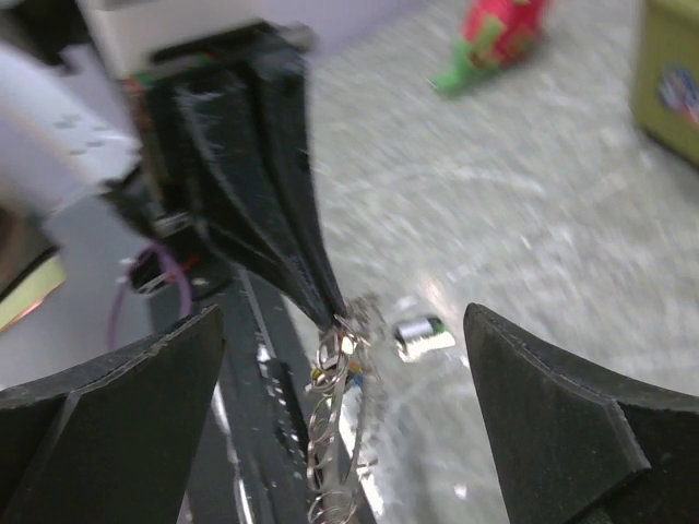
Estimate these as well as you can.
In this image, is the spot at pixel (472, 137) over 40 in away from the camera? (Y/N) N.
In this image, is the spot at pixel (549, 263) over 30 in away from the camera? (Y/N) N.
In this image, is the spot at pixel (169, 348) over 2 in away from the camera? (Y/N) Y.
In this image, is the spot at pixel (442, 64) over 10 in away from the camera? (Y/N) Y.
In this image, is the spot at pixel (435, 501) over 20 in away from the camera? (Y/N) N.
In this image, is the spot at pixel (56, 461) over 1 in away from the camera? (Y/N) Y.
